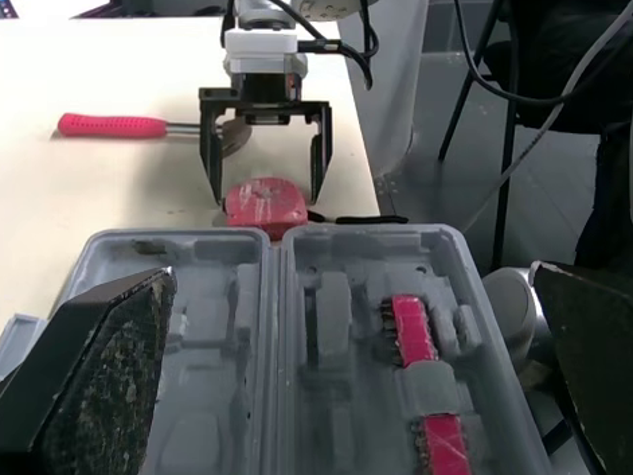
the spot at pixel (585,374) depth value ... 8.7 cm
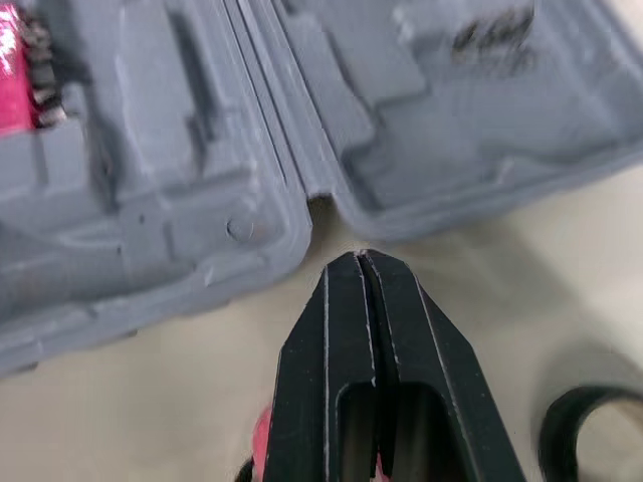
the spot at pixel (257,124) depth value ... 12.2 cm
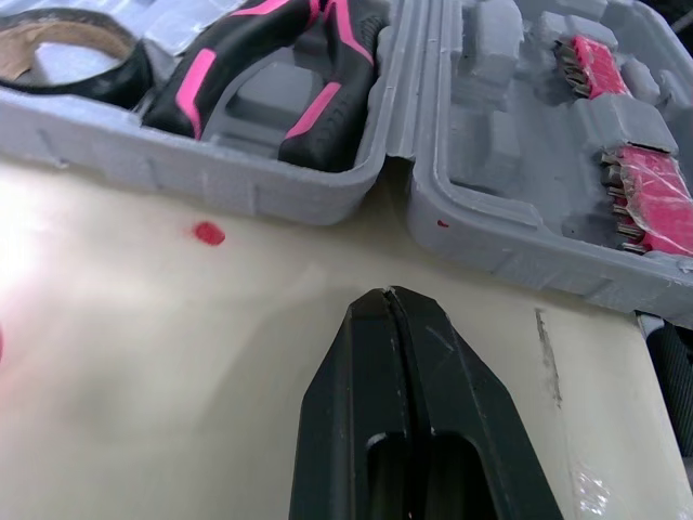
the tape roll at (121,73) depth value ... 11.1 cm
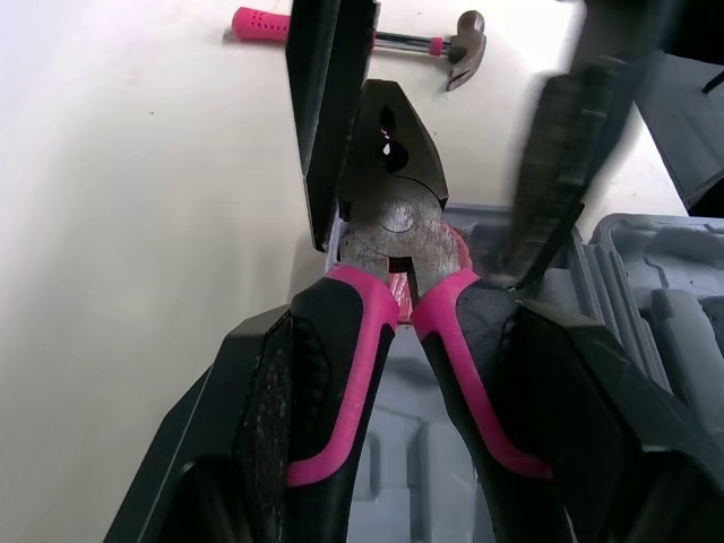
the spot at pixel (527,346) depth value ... 7.9 cm
